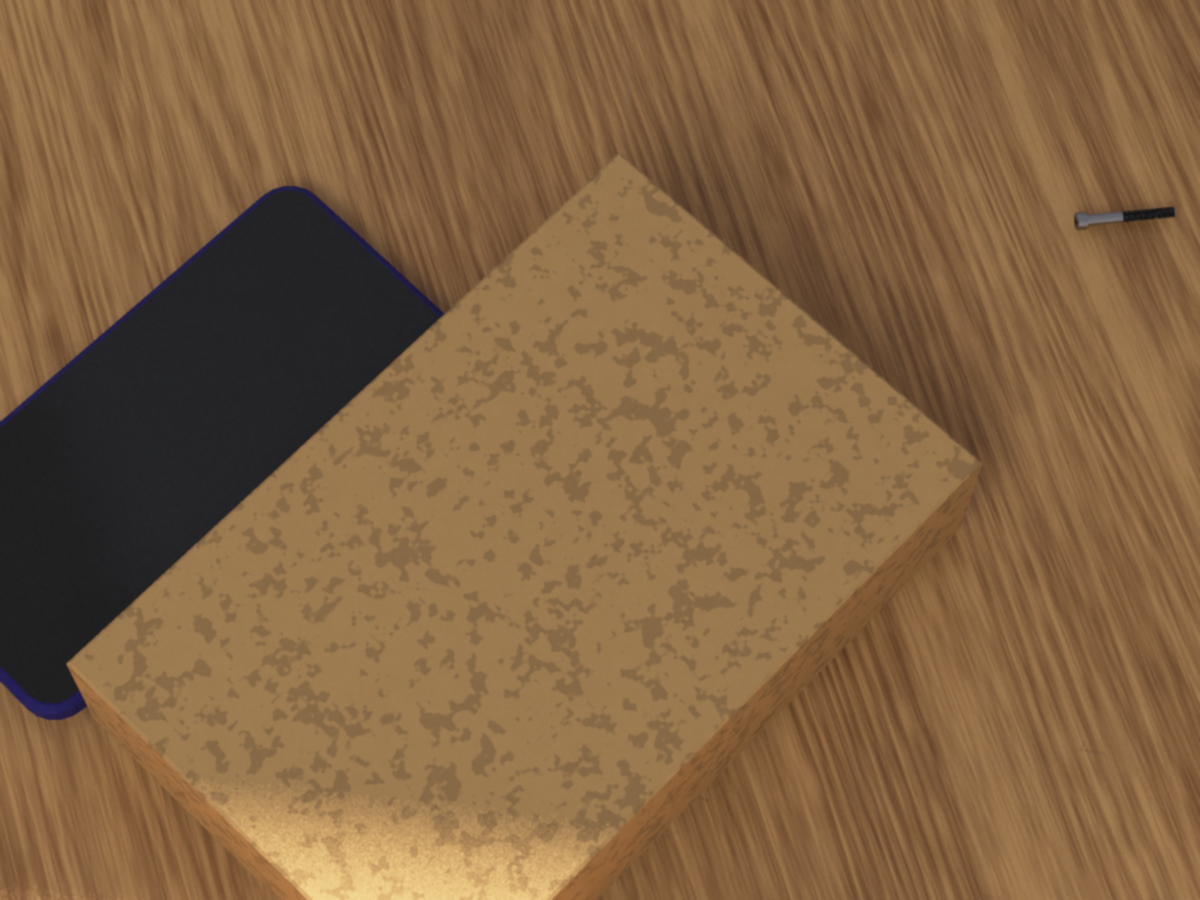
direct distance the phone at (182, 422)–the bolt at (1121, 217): 244 millimetres
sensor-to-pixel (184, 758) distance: 672 millimetres
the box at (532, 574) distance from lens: 689 millimetres
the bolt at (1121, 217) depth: 771 millimetres
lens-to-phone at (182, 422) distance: 743 millimetres
